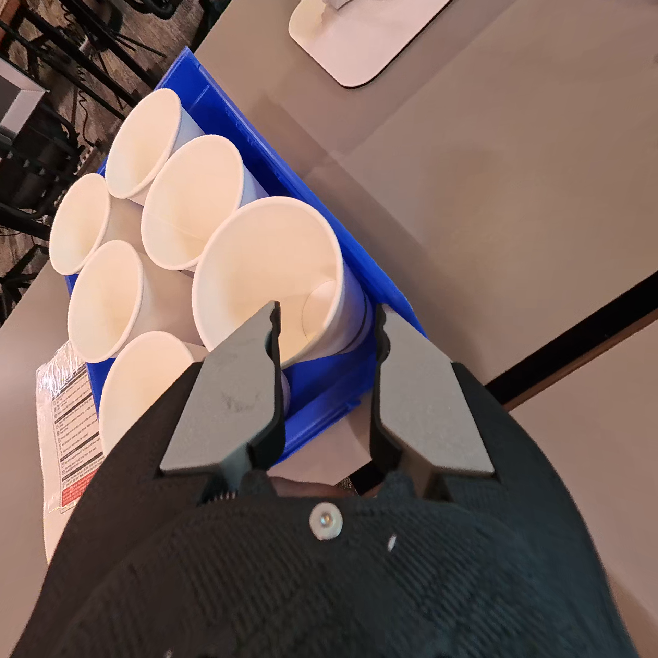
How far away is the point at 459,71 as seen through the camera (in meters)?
0.228

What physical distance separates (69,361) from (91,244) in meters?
0.300

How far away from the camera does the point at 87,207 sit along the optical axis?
0.767 ft

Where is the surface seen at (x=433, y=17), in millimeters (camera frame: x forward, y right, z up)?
(242, 91, 274)

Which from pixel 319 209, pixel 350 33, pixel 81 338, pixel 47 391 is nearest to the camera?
pixel 319 209

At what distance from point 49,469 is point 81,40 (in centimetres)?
384.8

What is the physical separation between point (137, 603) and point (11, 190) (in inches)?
85.86

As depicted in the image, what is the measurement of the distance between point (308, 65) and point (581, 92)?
0.259 metres

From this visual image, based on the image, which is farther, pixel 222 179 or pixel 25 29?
pixel 25 29

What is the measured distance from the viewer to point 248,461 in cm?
6.7

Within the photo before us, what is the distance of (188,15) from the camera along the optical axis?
1.912 meters

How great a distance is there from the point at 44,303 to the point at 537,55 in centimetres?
73.0

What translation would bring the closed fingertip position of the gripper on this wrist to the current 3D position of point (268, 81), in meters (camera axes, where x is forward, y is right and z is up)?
(0.174, -0.072, 0.278)

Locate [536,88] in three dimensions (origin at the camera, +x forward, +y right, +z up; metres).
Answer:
(0.201, 0.151, 0.175)

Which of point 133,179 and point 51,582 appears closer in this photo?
point 51,582

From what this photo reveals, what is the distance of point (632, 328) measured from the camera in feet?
0.529

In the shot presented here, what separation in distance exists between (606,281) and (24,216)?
2226mm

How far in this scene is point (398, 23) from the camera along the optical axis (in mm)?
257

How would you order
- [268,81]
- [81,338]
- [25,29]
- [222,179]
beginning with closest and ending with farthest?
[222,179], [81,338], [268,81], [25,29]

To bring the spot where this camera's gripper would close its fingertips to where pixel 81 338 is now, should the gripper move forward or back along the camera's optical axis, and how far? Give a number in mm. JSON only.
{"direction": "forward", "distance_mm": 52}

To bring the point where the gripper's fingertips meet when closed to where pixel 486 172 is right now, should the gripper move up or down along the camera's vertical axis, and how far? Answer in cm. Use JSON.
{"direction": "up", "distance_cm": 10.3}

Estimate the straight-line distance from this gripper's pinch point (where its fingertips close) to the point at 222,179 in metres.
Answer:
0.109

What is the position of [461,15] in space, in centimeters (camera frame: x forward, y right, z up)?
(23.5, 11.3, 26.7)

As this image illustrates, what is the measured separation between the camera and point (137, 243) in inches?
9.48

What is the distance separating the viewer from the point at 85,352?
198 millimetres

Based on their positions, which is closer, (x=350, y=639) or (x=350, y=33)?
(x=350, y=639)

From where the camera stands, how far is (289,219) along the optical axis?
0.144 metres
